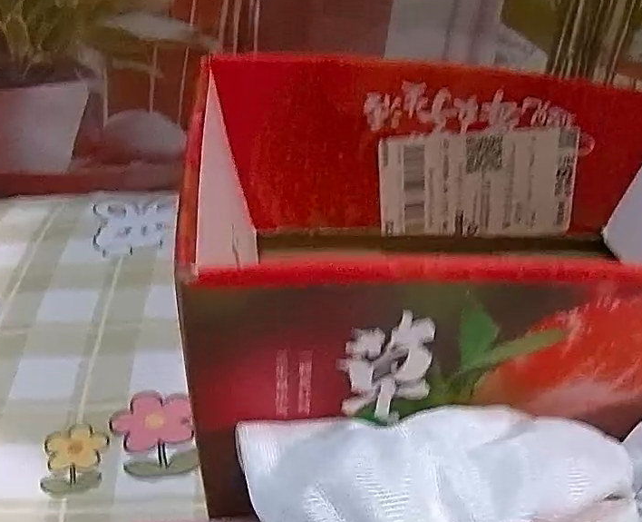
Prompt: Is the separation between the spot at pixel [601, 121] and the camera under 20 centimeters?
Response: no

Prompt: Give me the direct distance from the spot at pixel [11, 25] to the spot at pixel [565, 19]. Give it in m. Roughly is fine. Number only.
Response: 0.48

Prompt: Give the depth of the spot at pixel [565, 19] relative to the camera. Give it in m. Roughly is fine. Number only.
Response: 0.53

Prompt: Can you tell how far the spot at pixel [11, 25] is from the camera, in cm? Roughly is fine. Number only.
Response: 53

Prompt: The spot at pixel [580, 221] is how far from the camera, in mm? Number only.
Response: 430

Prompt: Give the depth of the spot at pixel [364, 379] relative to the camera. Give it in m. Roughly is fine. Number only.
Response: 0.20

